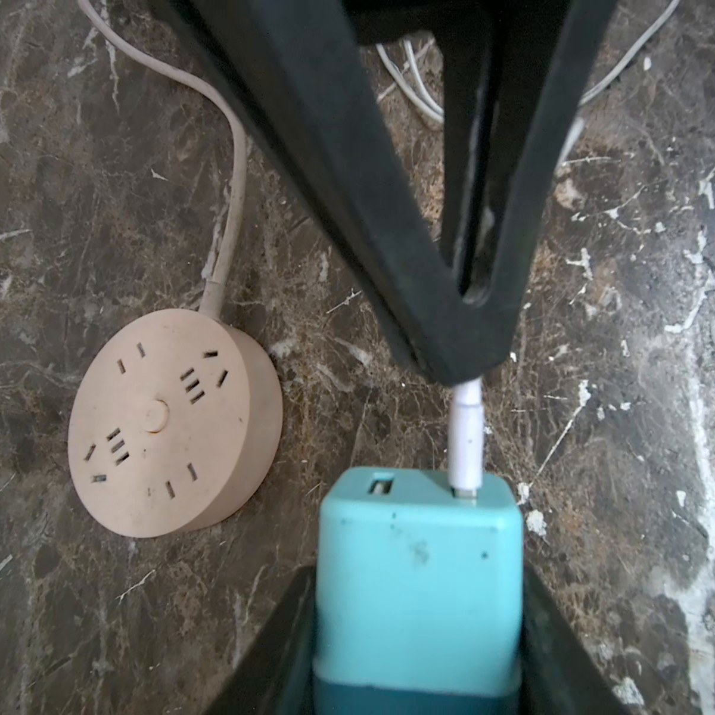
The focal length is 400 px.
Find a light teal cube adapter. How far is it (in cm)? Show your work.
Location: (419, 537)
Edge pixels: (316, 590), (522, 594)
Size in the image = √((522 − 316)² + (594 − 590)²) = 206 px
Physical size ≈ 3.9 cm
Distance from the camera = focal length × physical size / size in the image = 400 × 3.9 / 206 = 7.6 cm
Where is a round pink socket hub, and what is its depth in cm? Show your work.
Location: (169, 427)
Edge pixels: (150, 312), (196, 529)
Size in the image = √((196 − 150)² + (529 − 312)²) = 222 px
Physical size ≈ 10.2 cm
Distance from the camera = focal length × physical size / size in the image = 400 × 10.2 / 222 = 18.4 cm
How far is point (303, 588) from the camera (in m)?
0.08
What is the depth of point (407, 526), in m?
0.07
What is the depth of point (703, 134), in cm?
19.1
